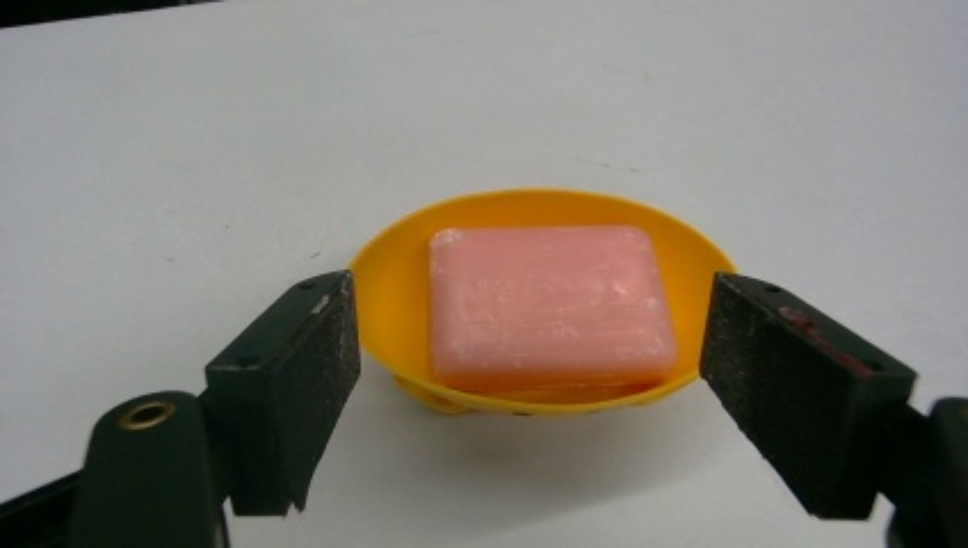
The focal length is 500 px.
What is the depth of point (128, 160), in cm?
23.8
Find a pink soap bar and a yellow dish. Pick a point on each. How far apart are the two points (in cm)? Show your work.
Pink soap bar: at (549, 309), depth ≈ 15.2 cm
Yellow dish: at (389, 268), depth ≈ 16.6 cm
Gap in the image plane ≈ 5.3 cm
Depth gap = 16.6 − 15.2 = 1.4 cm
Straight-line distance = √(gap in the image plane² + depth gap²) = √(5.3² + 1.4²) = 5.5 cm
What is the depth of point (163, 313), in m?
0.203
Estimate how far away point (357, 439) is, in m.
0.184
